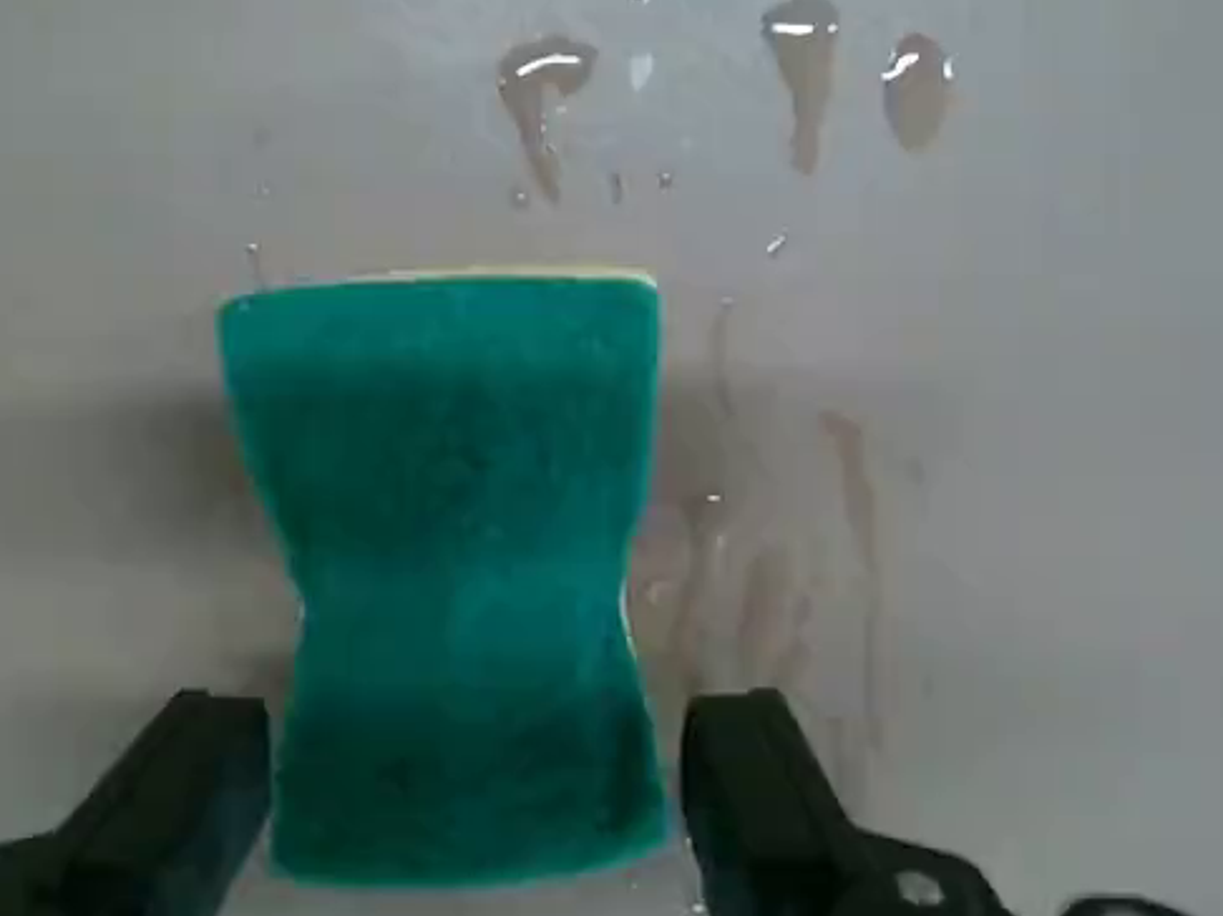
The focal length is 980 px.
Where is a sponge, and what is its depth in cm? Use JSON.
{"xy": [444, 426], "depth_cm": 14.7}
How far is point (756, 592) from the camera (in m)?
0.185
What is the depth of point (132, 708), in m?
0.189
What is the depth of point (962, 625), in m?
0.186
